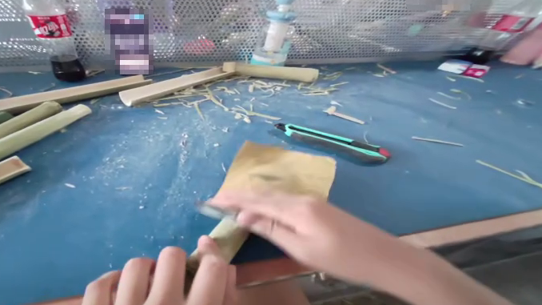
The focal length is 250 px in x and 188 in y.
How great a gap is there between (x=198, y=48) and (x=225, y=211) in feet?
1.80

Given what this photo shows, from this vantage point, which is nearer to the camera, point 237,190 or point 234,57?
point 237,190

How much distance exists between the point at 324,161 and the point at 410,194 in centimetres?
11.7

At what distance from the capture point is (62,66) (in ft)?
1.30

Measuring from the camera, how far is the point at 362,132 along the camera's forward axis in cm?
46.3

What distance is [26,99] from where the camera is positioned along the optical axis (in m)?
0.31

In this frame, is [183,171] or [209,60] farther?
[209,60]

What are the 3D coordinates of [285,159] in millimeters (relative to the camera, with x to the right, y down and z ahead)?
(15, 10, 327)

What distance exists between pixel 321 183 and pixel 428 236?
0.12 m

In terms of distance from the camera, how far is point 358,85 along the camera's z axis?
629mm

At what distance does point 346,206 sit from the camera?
1.061 feet

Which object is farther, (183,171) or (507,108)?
(507,108)

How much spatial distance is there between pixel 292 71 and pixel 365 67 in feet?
0.90

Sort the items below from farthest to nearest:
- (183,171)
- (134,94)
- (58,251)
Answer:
(134,94)
(183,171)
(58,251)

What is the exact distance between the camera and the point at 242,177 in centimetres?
30.3

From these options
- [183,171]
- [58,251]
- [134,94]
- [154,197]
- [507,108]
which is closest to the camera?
[58,251]

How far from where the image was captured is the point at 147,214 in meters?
0.24

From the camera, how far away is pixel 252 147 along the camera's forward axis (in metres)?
0.32

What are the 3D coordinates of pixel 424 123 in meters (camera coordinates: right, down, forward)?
(0.253, -0.069, 0.529)

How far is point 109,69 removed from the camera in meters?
0.44

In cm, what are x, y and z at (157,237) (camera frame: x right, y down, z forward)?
(-10.5, 10.7, 22.6)

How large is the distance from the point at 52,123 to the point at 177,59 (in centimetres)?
36.5

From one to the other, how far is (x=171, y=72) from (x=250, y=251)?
1.669 feet
